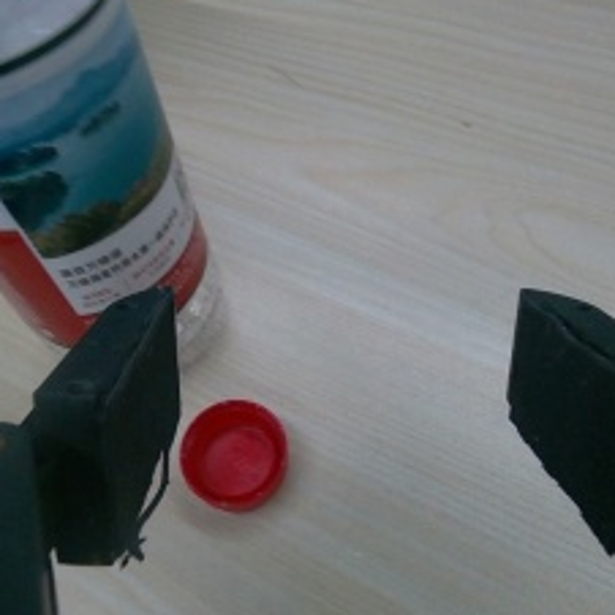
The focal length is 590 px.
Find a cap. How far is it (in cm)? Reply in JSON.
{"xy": [235, 455], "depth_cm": 18.3}
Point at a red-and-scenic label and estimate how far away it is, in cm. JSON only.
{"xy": [74, 194], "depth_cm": 12.6}
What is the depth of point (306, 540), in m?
0.171
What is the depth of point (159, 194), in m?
0.146
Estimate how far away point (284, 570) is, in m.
0.168
